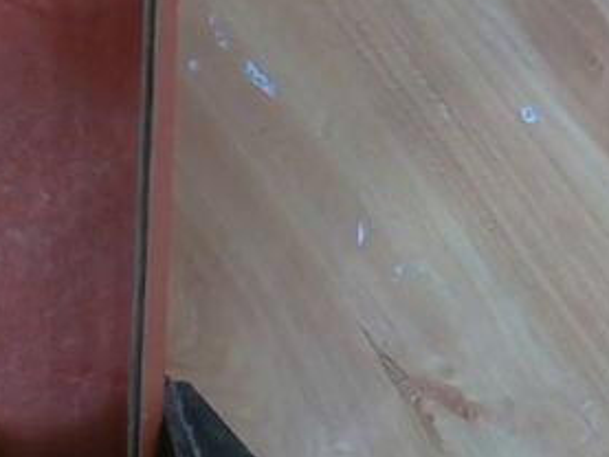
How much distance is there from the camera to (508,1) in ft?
0.67

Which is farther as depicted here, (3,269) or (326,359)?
(326,359)

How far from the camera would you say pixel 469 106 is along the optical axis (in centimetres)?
20.5

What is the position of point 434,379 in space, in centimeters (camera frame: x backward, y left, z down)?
(-20.4, -2.5, 3.1)

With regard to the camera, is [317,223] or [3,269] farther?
[317,223]

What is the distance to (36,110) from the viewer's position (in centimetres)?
11.4

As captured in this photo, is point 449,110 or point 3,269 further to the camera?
point 449,110

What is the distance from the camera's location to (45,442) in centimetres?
11.4

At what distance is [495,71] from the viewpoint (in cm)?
20.5

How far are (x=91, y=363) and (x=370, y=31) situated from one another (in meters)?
0.11

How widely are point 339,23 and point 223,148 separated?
0.111ft

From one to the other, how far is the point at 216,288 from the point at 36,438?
86 millimetres

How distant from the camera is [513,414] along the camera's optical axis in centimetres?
20.6

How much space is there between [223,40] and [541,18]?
6.3cm

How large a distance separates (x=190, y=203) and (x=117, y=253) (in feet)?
0.27

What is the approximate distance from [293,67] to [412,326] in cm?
5.8

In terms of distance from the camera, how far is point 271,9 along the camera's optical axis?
19.9cm

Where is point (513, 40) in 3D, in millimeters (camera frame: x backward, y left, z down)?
(-206, -39, -37)

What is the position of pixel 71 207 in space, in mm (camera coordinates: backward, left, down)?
(-115, 29, -3)

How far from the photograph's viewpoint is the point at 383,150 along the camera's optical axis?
0.20 m

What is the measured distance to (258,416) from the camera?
19.9 cm
